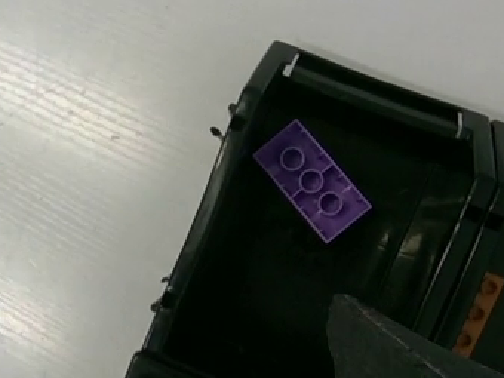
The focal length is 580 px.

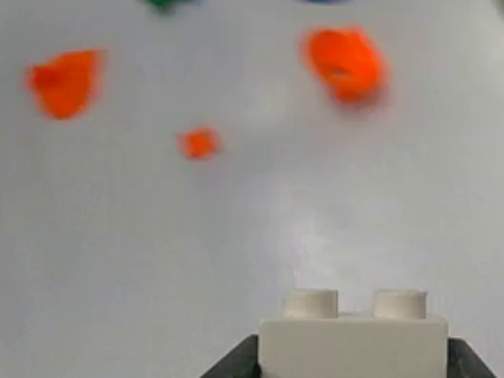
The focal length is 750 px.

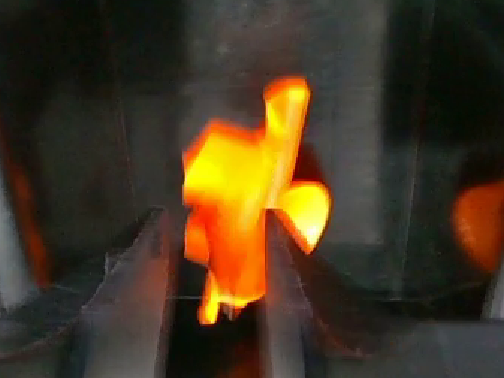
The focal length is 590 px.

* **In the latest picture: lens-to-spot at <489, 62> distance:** 131 mm
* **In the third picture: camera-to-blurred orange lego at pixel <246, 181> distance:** 150 mm
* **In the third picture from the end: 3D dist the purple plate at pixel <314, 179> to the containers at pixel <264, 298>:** 76 mm
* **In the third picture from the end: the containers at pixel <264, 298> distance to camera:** 345 mm
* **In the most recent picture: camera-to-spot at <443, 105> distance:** 172 mm
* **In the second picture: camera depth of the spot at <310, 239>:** 430 mm
